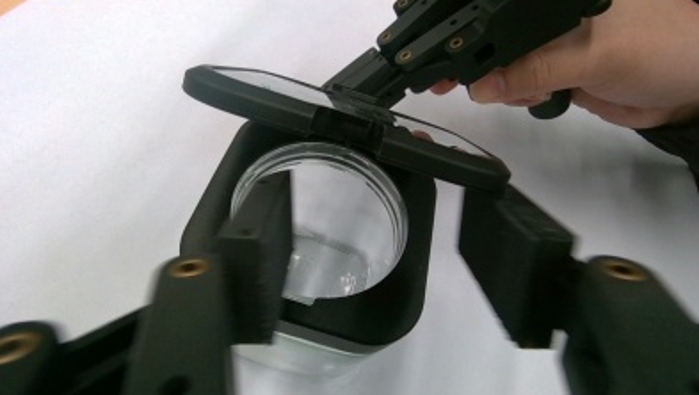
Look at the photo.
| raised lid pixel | [337, 116] |
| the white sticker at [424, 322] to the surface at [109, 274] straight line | White sticker not found. |
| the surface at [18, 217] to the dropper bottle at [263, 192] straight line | Not in view. |
